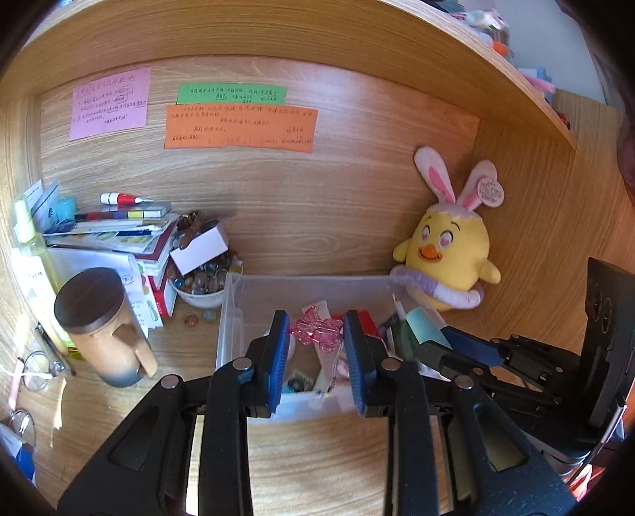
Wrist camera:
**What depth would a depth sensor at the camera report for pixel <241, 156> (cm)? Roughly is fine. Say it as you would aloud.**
thirty centimetres

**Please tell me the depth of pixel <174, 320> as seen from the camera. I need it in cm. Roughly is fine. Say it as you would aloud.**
twenty-nine centimetres

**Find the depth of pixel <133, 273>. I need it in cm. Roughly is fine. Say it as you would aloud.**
twenty-one centimetres

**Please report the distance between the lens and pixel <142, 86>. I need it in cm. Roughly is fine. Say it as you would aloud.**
twenty centimetres

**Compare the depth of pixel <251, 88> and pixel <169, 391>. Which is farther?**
pixel <251, 88>

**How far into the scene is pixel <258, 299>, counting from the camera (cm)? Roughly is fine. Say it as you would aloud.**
thirty-one centimetres

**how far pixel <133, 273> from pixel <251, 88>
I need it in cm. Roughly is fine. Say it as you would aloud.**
twenty-seven centimetres

